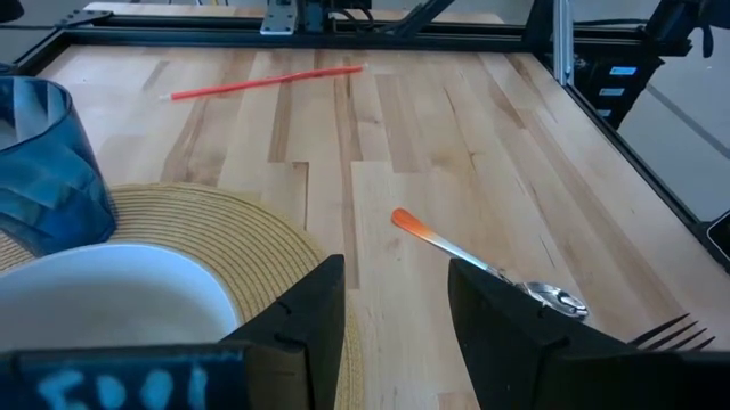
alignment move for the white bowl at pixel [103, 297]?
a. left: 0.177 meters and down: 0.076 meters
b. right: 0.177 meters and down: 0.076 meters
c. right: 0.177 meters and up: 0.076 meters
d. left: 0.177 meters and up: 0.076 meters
a. left: 0.177 meters and down: 0.076 meters
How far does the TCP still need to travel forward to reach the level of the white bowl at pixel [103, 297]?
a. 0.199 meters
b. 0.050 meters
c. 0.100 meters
c. 0.100 meters
